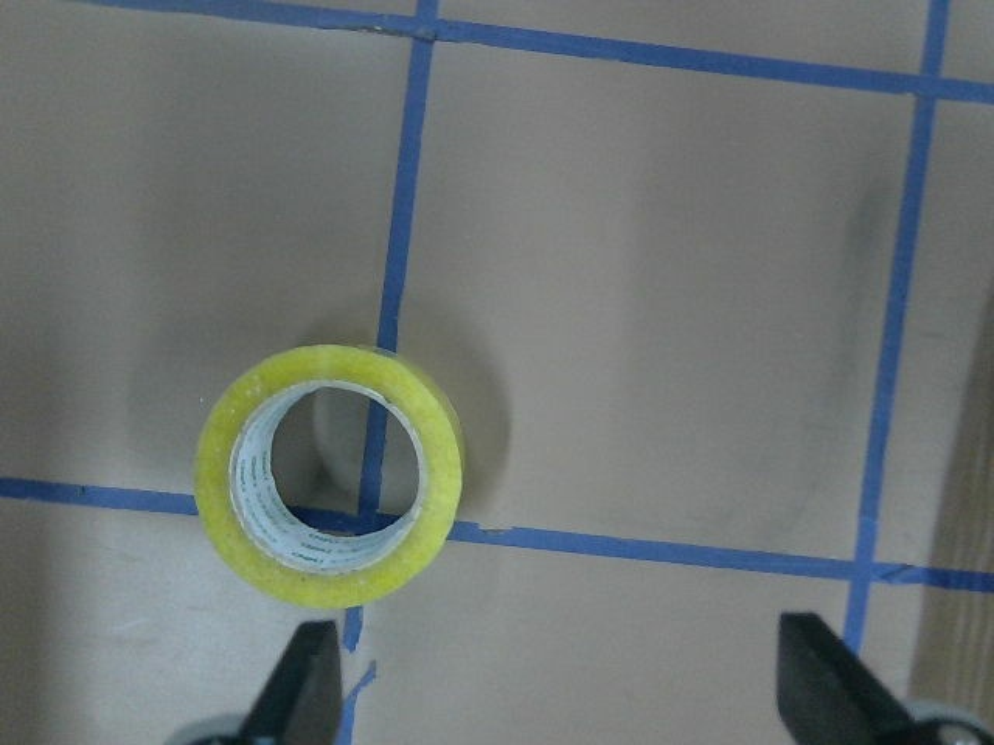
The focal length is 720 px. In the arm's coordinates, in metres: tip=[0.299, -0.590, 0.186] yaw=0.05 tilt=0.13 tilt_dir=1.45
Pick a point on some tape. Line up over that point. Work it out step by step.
Tape: at (308, 567)
Where the gripper would land: (520, 504)
Offset right in the image ~ -0.092 m
Offset up in the image ~ -0.018 m
Image right, in the arm's axes = (cos(yaw), sin(yaw)) = (cos(0.05), sin(0.05)) = (0.999, 0.050)
Image up, in the arm's axes = (-sin(yaw), cos(yaw)) = (-0.050, 0.999)
Move = offset right * image right + offset up * image up = -0.092 * (0.999, 0.050) + (-0.018) * (-0.050, 0.999) = (-0.091, -0.023) m
Target = tip + move = (0.299, -0.590) + (-0.091, -0.023) = (0.208, -0.613) m
Distance to move = sqrt((-0.091)**2 + (-0.023)**2) = 0.094 m
Lined up already (within 0.02 m)? 0.094 >= 0.02, so no
